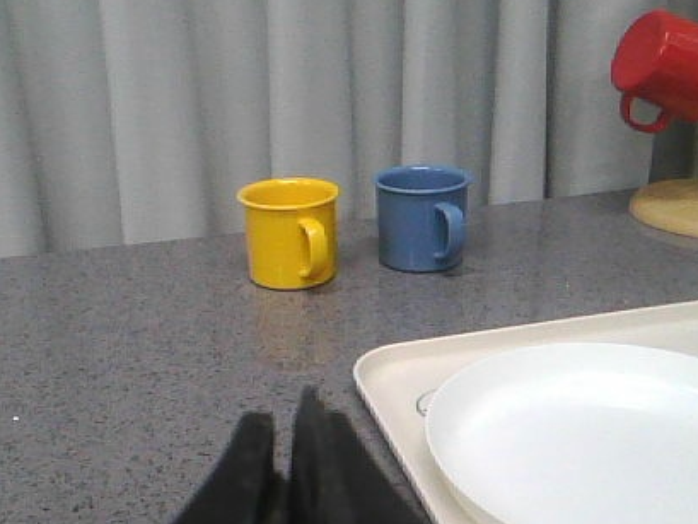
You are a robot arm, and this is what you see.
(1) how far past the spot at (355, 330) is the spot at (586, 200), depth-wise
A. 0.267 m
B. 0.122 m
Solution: A. 0.267 m
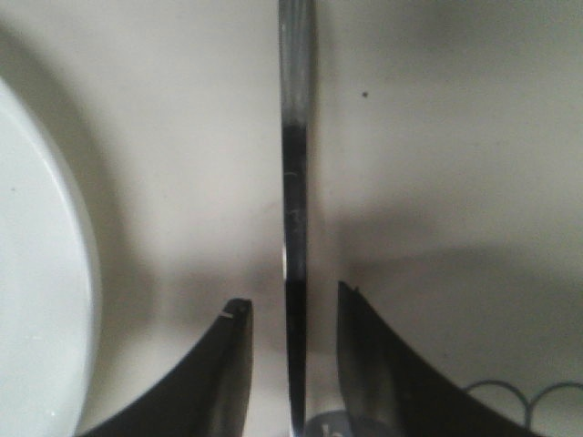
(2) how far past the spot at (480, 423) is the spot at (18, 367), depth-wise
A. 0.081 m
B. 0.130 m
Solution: A. 0.081 m
